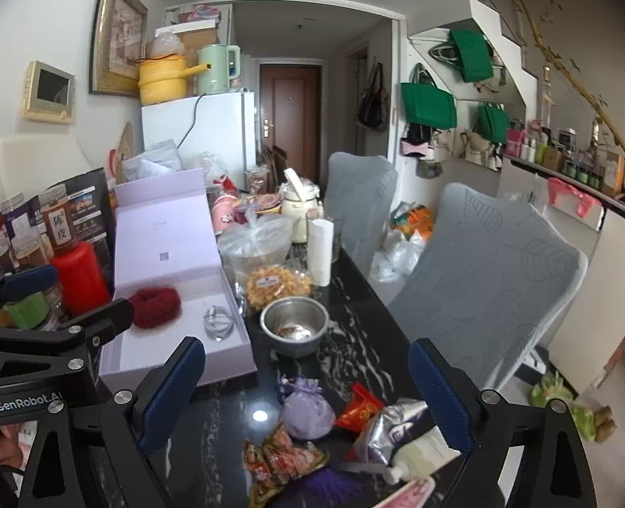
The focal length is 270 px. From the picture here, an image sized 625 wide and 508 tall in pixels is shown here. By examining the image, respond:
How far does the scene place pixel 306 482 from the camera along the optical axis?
0.211 metres

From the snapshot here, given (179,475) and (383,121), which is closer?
(179,475)

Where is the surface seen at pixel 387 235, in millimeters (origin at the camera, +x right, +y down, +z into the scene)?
(594, -147, 2085)

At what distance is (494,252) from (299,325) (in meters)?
0.448

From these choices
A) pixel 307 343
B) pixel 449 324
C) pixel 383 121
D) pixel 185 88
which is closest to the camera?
pixel 307 343

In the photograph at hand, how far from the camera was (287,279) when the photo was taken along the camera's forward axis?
0.475 metres

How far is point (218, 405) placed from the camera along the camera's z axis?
0.980ft

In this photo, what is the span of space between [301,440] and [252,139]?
113.5 centimetres

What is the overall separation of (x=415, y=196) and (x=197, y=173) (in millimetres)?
1974

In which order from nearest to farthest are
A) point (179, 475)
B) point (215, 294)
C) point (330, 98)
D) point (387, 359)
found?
point (179, 475) < point (387, 359) < point (215, 294) < point (330, 98)

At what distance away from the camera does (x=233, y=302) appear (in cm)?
41.1

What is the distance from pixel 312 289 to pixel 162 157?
22.08 inches

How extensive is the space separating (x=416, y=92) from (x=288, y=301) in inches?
72.77

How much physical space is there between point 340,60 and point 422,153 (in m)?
2.032

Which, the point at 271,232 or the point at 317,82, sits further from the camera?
the point at 317,82

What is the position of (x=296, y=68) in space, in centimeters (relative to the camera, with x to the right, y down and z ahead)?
(-22.3, -271.9, 330.3)

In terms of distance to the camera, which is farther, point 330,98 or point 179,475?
point 330,98

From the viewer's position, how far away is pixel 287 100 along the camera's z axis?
352.4 centimetres

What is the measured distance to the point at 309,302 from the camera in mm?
419

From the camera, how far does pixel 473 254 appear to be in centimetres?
55.5

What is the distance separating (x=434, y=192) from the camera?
214.9cm

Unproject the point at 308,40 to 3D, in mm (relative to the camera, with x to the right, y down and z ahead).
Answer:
(-35, -2420, 2390)

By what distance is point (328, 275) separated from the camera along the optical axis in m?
0.546
